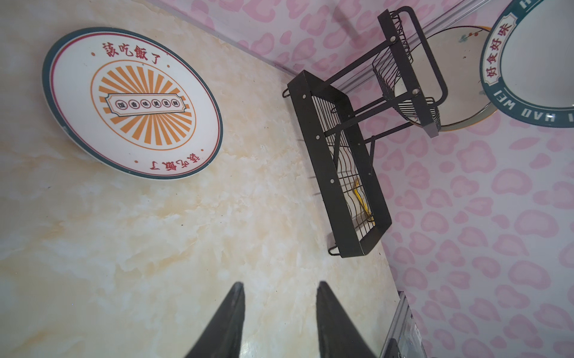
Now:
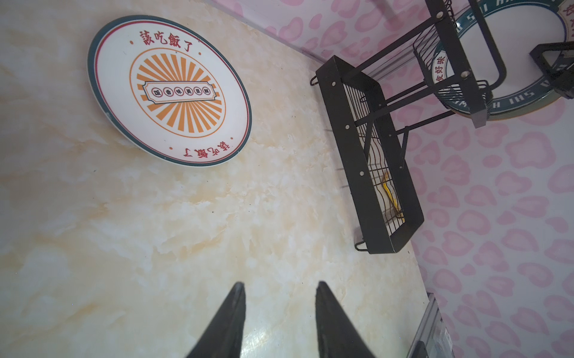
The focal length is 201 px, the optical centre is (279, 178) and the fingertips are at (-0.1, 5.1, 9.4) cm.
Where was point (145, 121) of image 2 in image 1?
[108, 134]
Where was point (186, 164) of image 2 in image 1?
[153, 177]
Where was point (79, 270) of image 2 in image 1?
[29, 296]
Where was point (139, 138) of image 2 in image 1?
[100, 152]
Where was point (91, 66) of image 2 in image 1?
[47, 77]
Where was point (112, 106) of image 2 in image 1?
[70, 119]
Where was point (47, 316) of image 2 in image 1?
out of view
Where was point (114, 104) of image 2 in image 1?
[72, 117]
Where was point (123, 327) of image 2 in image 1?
[80, 354]
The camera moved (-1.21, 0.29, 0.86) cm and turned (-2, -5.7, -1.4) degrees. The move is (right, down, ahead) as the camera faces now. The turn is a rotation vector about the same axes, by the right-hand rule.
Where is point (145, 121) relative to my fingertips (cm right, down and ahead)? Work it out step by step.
In image 1: (108, 134)
Lens distortion: small
Without the rotation = (108, 134) rotated by (2, 5.7, 1.4) degrees = (140, 126)
Disparity in x = 140 − 145 = -5 px, too small to triangulate
Depth by eye ≈ 22.0 cm
Right of the camera ≈ -14.6 cm
Down from the camera ≈ -5.9 cm
Offset = (right, down, depth) − fingertips = (-14.6, -5.9, 22.0) − (-0.1, 5.1, 9.4) = (-14.5, -11.0, 12.6) cm
Between the fingers? no
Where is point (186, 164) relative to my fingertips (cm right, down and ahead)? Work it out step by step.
In image 1: (153, 177)
Lens distortion: small
Without the rotation = (153, 177) rotated by (2, 5.7, 1.4) degrees = (179, 168)
Disparity in x = 179 − 186 = -7 px, too small to triangulate
Depth by eye ≈ 22.1 cm
Right of the camera = (x − centre x) × depth / focal length = (186 − 279) × 22.1 / 201 = -10.2 cm
Down from the camera = (y − centre y) × depth / focal length = (164 − 178) × 22.1 / 201 = -1.5 cm
Offset = (right, down, depth) − fingertips = (-10.2, -1.5, 22.1) − (-0.1, 5.1, 9.4) = (-10.1, -6.6, 12.7) cm
Between the fingers? no
